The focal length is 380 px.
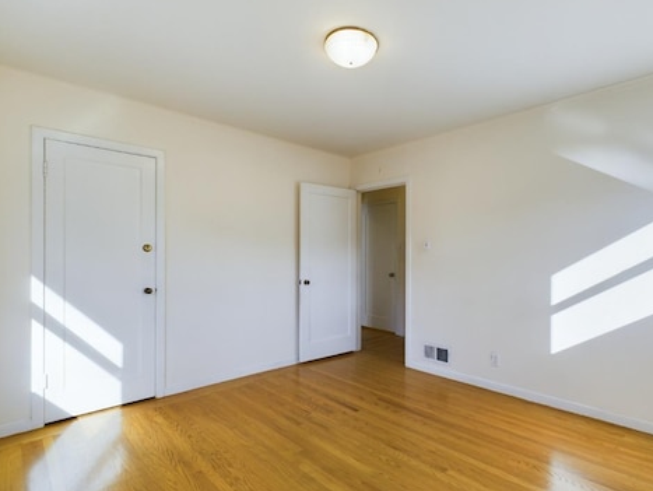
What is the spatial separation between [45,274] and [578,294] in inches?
158

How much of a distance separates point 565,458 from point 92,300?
3.51 meters

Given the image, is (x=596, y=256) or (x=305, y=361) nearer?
(x=596, y=256)

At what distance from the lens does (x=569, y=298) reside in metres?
2.86

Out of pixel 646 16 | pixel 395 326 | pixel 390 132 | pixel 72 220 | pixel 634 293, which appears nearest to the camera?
pixel 646 16

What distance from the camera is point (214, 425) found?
281cm

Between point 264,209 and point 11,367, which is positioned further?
point 264,209

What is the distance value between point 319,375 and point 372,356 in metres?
1.00

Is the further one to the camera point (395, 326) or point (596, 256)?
point (395, 326)

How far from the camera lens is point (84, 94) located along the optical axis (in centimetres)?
308

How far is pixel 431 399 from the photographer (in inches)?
126

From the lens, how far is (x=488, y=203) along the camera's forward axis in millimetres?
3427

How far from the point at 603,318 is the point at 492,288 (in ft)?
2.95

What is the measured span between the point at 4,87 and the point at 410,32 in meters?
2.75

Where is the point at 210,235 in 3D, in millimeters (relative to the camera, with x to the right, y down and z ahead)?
(-1094, -92, 3726)

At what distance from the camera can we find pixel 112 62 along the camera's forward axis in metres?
2.63

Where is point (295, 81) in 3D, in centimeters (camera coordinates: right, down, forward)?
(-21, -120, 280)

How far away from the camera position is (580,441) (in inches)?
94.2

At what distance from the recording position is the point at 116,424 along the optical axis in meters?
2.89

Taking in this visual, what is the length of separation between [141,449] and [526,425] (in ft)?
8.69

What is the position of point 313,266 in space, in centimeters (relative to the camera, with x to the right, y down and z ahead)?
(-13, 25, 445)

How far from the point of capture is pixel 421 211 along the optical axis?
4011 mm

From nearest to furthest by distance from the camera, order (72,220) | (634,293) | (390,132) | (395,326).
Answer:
(634,293) < (72,220) < (390,132) < (395,326)
